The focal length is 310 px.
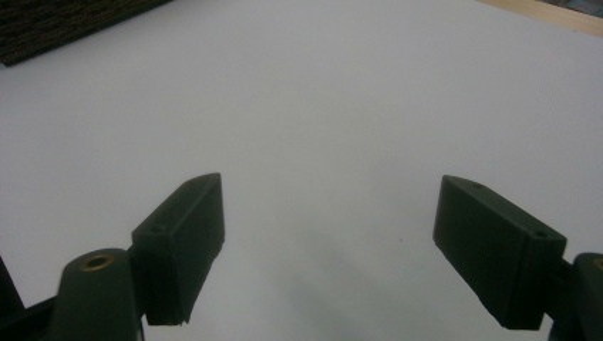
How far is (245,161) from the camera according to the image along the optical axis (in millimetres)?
230

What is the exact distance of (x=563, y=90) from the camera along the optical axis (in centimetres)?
26.6

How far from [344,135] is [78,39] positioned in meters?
0.324

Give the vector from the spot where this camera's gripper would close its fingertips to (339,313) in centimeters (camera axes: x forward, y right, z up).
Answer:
(5.2, 1.2, -7.0)

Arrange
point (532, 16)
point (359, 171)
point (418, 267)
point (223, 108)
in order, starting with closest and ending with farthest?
point (418, 267), point (359, 171), point (223, 108), point (532, 16)

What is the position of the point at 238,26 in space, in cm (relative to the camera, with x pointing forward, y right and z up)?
(34.9, -7.1, 16.4)

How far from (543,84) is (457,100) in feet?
0.276

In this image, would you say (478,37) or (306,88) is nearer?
(306,88)

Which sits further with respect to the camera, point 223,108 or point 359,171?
point 223,108

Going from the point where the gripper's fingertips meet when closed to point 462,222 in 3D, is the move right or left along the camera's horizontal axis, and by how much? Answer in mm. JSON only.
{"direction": "right", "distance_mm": 37}

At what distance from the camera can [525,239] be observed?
66mm

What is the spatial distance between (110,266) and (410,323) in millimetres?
149

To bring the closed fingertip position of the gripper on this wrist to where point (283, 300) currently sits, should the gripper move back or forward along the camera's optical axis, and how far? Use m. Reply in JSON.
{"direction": "forward", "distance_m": 0.057}

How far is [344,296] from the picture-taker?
170 millimetres

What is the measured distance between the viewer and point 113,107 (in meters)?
0.273

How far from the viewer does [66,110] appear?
10.75 inches

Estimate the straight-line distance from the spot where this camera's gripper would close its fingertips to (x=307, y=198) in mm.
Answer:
97

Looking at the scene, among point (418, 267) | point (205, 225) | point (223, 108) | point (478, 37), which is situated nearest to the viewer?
point (205, 225)

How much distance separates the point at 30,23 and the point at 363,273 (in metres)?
0.395

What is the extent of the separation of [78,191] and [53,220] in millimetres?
25

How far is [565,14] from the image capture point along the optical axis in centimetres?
38.0

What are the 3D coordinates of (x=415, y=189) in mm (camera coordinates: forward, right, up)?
(210, 78, -13)

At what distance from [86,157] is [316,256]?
7.65 inches

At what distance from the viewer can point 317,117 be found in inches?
10.07

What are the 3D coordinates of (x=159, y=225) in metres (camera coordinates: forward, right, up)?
(0.070, -0.032, -0.012)

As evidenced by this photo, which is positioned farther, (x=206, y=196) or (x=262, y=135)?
(x=262, y=135)

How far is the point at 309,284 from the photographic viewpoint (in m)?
0.174
